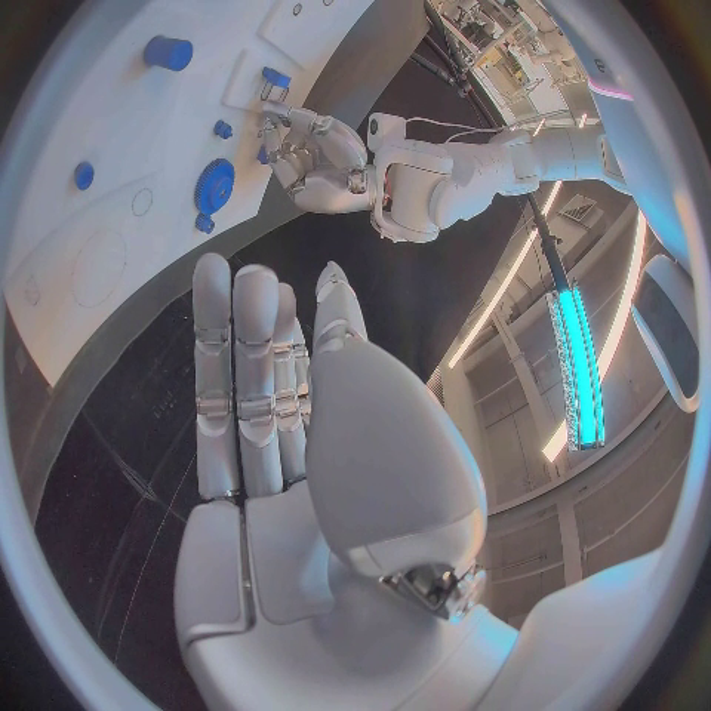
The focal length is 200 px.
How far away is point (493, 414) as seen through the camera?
2.378 meters

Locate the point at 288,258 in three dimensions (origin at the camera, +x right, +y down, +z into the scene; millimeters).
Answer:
(-319, -408, 979)

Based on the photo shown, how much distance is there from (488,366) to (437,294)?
223.5cm

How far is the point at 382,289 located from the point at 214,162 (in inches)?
39.25

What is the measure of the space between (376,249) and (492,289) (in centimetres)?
246.8

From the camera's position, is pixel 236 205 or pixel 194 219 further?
pixel 236 205

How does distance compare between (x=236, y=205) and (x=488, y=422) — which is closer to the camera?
(x=236, y=205)

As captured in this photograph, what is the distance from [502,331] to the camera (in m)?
2.203

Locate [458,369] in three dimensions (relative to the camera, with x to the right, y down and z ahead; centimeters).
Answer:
(165.4, 17.7, 274.5)

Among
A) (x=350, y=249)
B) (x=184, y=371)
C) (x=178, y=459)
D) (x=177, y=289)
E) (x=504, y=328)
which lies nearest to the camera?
(x=177, y=289)

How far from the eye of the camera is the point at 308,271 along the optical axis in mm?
1013

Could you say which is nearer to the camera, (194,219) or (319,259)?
(194,219)

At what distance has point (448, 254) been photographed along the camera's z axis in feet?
3.372

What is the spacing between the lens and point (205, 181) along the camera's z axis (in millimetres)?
158

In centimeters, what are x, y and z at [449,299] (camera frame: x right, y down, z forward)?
(62.3, -27.2, 112.6)

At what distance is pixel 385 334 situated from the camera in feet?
3.869

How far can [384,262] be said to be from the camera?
103.4 centimetres

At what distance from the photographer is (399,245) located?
99.6 cm

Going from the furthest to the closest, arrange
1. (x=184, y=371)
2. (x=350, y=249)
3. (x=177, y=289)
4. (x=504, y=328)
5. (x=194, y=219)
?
(x=504, y=328)
(x=350, y=249)
(x=184, y=371)
(x=177, y=289)
(x=194, y=219)

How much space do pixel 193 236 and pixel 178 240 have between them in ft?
0.093

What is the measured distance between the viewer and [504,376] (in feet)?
7.618

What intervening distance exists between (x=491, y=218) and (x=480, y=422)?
2366mm

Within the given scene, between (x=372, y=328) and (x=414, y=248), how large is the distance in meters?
0.436
